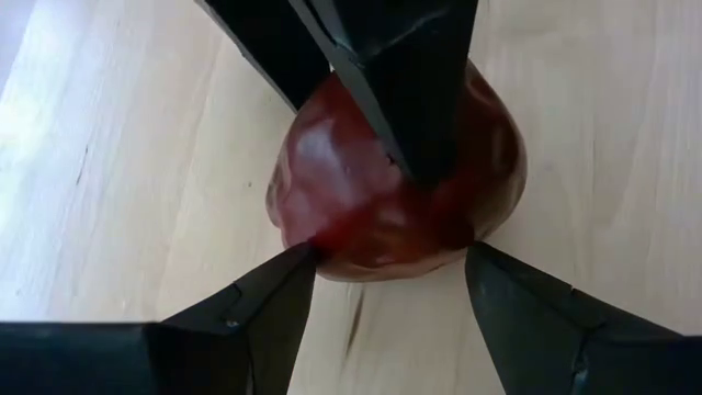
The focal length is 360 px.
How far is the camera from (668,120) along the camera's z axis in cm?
14.6

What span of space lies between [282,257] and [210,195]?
0.098 meters

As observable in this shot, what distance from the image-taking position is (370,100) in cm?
7.6

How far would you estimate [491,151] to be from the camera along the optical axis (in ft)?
0.330

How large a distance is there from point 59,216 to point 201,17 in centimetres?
13.5

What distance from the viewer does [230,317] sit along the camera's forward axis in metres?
0.064

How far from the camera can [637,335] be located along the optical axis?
57mm

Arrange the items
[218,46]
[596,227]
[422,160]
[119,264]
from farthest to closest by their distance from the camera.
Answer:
[218,46] → [119,264] → [596,227] → [422,160]

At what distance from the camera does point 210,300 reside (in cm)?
7.1

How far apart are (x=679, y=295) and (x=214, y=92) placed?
22.5 cm

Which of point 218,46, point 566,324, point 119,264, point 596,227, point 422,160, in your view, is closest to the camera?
point 566,324

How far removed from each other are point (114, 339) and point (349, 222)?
0.074 meters

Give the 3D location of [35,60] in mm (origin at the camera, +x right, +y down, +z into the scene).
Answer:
(-199, -88, 220)

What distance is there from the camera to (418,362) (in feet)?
0.462

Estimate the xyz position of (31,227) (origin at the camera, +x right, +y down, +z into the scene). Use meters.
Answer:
(-0.175, 0.014, 0.191)

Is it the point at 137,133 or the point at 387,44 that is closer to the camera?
the point at 387,44

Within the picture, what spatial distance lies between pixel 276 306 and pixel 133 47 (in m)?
0.210

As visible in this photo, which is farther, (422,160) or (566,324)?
(422,160)

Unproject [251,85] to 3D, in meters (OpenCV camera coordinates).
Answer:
(-0.054, -0.061, 0.187)

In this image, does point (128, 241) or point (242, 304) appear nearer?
point (242, 304)

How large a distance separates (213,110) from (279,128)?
0.040 m

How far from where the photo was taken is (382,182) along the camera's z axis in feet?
0.324

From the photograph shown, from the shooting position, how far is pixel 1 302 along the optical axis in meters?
0.183
